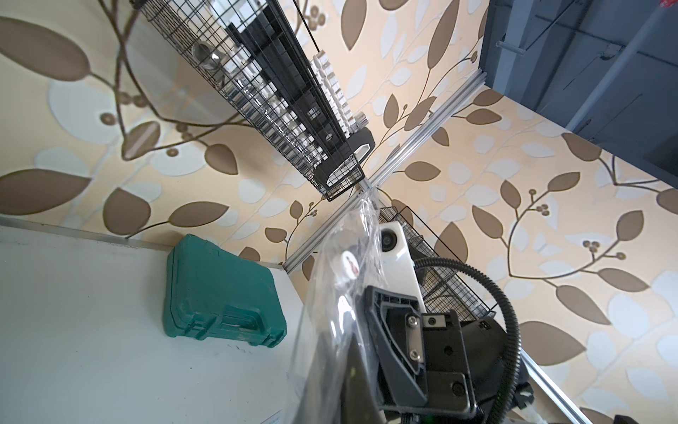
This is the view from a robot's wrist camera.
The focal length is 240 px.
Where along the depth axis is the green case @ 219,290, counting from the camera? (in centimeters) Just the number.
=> 44.7
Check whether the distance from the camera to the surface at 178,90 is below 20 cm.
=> No.
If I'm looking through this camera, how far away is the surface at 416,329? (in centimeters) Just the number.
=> 18.2
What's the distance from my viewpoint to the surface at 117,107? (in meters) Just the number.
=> 0.326
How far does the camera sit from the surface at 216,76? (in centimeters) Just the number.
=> 23.1
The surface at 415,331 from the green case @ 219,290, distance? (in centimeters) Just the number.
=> 39.2
